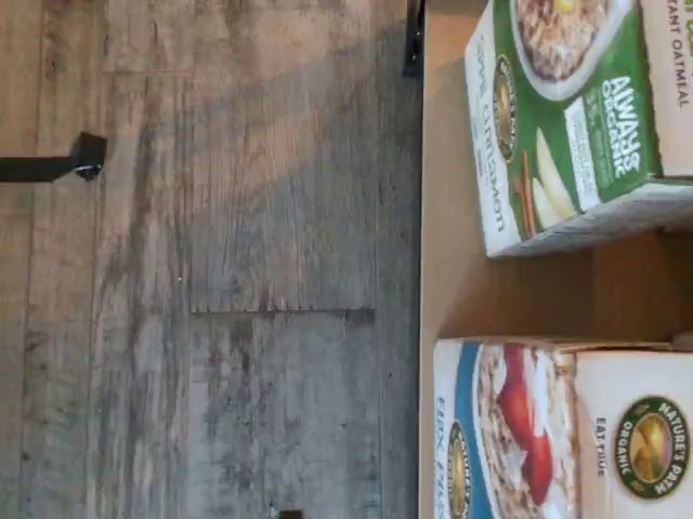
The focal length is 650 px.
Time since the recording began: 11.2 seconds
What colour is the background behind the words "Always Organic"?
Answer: Green
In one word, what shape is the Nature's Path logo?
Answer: Oval
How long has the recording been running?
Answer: The recording has been running for 11.2 seconds.
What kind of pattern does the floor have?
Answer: Wood grain planks
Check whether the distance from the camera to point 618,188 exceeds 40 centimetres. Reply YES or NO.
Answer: NO
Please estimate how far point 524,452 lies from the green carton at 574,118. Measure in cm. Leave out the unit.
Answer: 11.6
